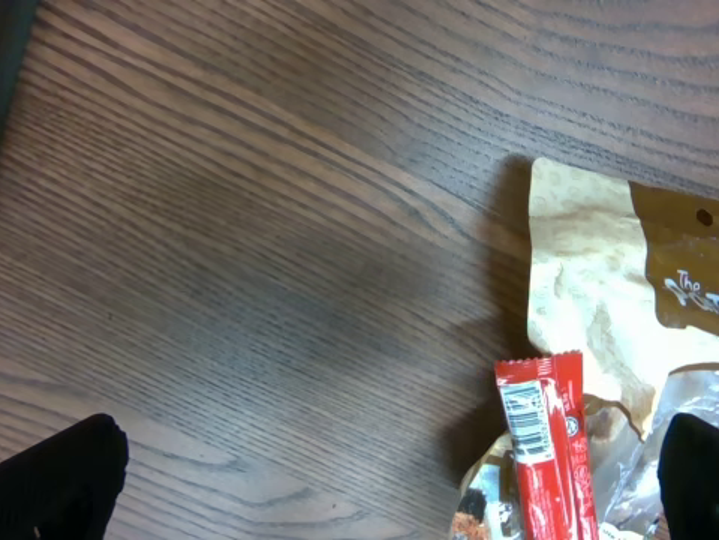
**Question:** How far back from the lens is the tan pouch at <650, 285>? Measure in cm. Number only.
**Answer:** 17.9

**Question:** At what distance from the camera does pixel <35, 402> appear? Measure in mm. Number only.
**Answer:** 239

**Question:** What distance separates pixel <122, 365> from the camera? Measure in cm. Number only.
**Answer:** 23.3

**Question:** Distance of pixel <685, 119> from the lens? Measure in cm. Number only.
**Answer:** 20.5

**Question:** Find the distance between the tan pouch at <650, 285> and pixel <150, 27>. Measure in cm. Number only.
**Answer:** 22.3

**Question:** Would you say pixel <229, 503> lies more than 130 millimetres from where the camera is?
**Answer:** Yes.

